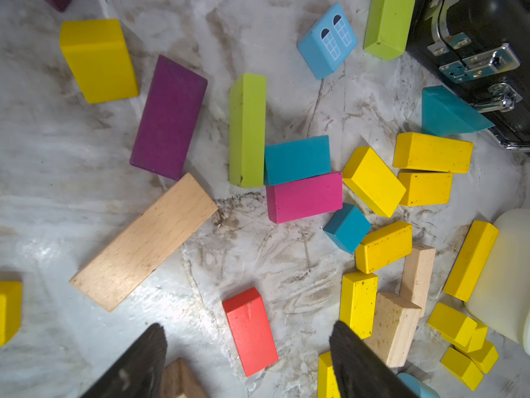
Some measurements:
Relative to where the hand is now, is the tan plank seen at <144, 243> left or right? left
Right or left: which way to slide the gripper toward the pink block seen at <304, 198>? right
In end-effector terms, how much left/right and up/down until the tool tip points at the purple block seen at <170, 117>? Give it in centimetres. left 4.5, then up 7.3
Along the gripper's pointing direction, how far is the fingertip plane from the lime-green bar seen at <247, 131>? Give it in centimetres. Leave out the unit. 7.2
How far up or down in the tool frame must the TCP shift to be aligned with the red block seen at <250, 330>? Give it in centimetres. down 6.8
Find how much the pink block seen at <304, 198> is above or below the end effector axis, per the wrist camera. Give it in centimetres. up 1.8
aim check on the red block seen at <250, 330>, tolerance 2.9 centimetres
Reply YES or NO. NO
